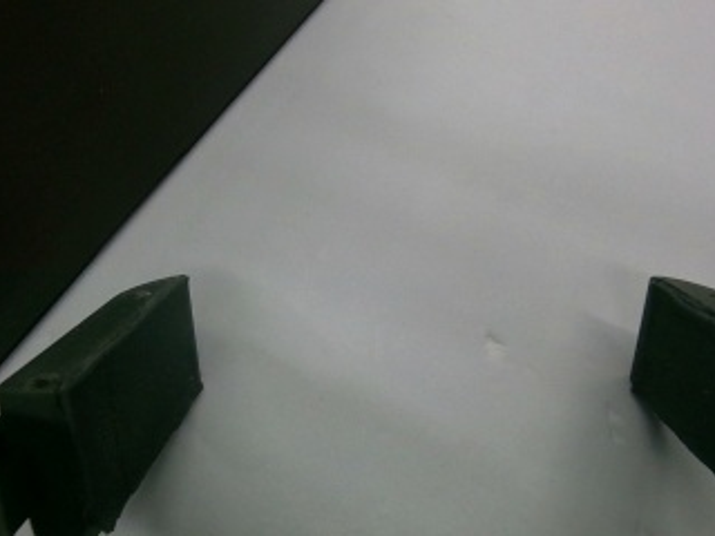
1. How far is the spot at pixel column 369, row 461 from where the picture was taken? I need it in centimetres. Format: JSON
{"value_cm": 11.2}
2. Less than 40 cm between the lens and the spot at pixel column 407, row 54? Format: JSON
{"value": true}
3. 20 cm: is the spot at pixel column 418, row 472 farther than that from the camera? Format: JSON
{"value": false}
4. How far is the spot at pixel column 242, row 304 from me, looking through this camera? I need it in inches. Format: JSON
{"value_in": 5.2}
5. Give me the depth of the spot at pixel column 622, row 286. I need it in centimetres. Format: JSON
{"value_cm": 12.7}
